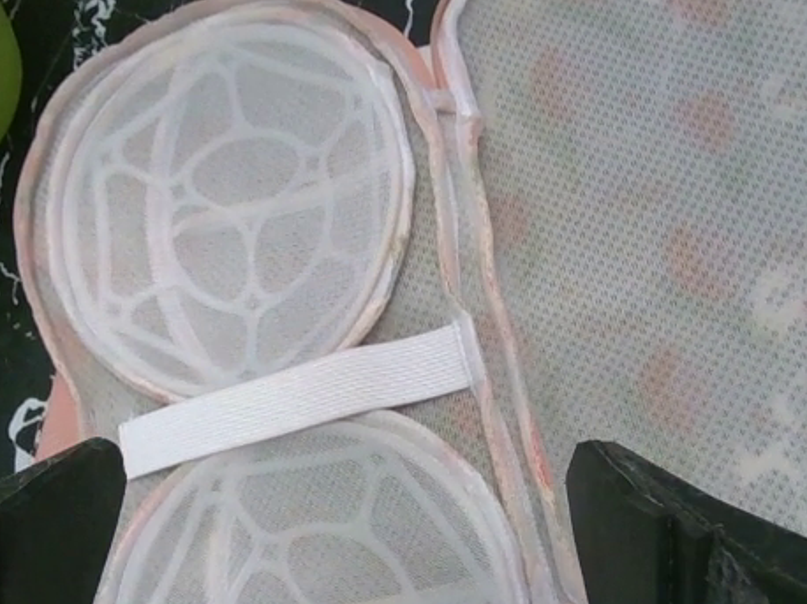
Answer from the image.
<question>Determine the left-right offset of the laundry bag at (709,226) from the fingertips. Answer in inches.</question>
<answer>Right 4.6 in.</answer>
<question>Along the tool's pointing axis, how far past the tip is the laundry bag at (709,226), in inches?</question>
<answer>Approx. 4.4 in.</answer>
